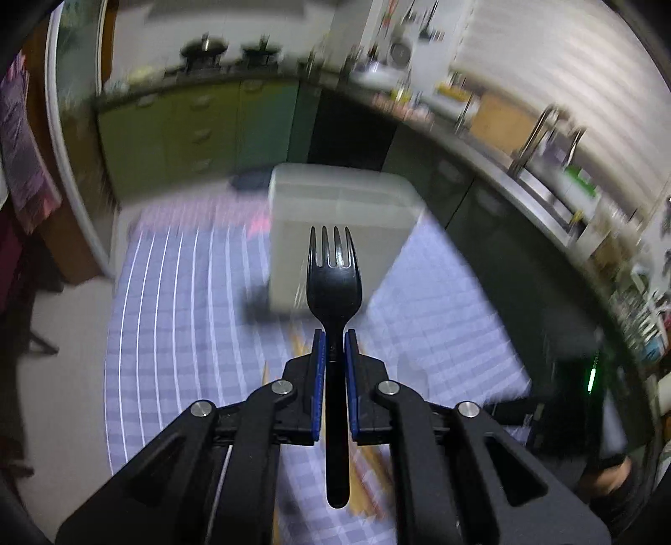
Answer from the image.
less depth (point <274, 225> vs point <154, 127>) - Point <274, 225>.
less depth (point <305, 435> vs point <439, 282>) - Point <305, 435>.
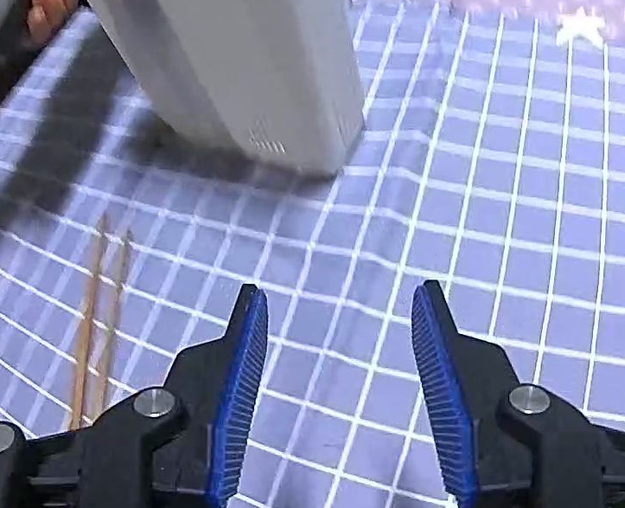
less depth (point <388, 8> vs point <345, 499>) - Point <345, 499>.
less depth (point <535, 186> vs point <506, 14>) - Point <535, 186>.
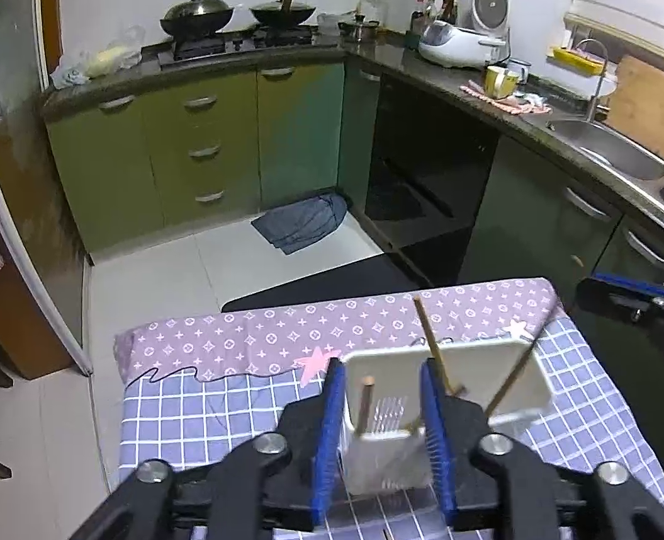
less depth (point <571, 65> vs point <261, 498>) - Point <261, 498>.
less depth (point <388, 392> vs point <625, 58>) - Point <388, 392>.
